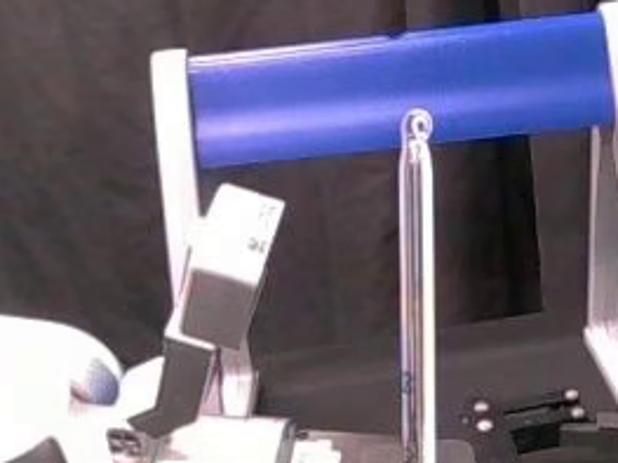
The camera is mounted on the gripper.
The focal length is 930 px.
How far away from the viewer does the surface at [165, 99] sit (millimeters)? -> Roughly 556 mm.
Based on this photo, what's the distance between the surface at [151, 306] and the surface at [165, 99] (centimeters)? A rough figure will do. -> Roughly 89 cm.
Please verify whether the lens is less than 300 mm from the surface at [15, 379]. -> No.
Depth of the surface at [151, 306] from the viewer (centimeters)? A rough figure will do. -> Roughly 141 cm.
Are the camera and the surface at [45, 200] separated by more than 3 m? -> No.
